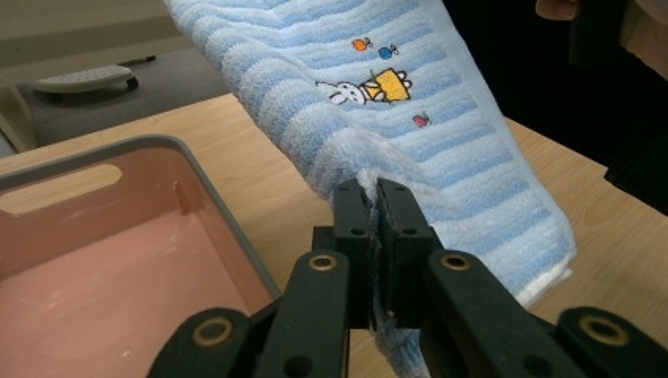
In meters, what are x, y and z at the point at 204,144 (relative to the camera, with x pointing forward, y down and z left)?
(0.435, -0.058, 0.166)

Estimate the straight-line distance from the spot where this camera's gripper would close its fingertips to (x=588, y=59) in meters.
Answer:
0.199

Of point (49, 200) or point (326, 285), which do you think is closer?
point (326, 285)

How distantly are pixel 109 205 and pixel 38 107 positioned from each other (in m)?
1.750

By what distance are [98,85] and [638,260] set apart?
1.974 m

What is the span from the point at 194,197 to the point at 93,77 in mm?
1686

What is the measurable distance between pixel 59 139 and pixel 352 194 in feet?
5.718

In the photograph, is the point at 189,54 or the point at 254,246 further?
the point at 189,54

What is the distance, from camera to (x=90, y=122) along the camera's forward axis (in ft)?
4.878

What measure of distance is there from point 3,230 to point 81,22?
1171 mm

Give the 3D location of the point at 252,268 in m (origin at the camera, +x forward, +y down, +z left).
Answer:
(0.208, 0.048, 0.050)

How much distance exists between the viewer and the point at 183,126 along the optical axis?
46.3 centimetres

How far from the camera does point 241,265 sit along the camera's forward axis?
0.233m

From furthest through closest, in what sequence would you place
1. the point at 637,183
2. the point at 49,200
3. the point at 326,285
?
the point at 49,200 → the point at 637,183 → the point at 326,285

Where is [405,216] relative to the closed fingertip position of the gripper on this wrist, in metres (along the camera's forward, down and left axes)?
(-0.028, -0.001, -0.008)

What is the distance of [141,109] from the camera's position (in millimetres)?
1573

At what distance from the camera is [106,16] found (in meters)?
1.142

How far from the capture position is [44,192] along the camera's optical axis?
0.363m

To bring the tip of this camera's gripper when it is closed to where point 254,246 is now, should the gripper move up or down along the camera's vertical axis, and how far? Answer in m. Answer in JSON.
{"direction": "down", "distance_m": 0.046}

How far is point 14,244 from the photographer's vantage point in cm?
27.6

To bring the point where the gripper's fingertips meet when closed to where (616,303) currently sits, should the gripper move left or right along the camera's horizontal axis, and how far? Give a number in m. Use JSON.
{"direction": "right", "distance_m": 0.229}

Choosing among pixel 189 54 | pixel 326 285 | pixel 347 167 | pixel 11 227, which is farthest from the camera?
pixel 189 54

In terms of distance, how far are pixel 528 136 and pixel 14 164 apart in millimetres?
647

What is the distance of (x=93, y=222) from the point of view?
0.303m

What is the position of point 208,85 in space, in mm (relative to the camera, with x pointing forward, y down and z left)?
(1755, -533, 647)

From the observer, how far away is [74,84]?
1.545m
